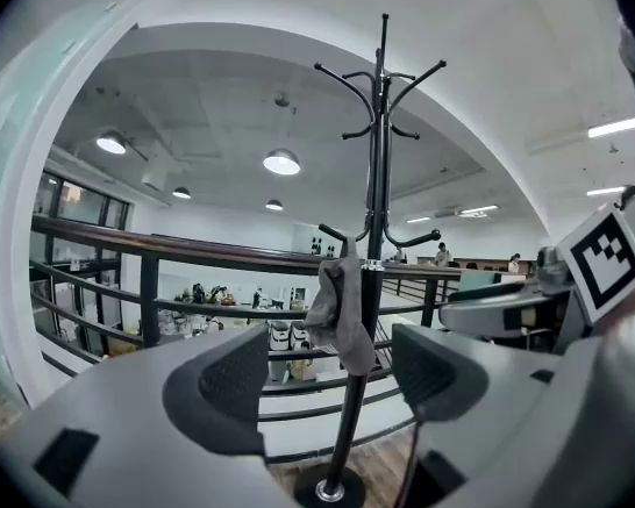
Is pixel <219, 105> set back farther from the camera than pixel <251, 127>? Return a boolean.
False
Tell me the distance from the viewpoint to pixel <436, 235>. Answer in feet.
0.9 ft
What's the distance to pixel <186, 144> from the camera position (feet)?
10.1 ft
the depth at pixel <219, 134> (feet)?
9.9 ft
Distance from pixel <436, 235> to pixel <251, 127> (feet)?
12.5 ft
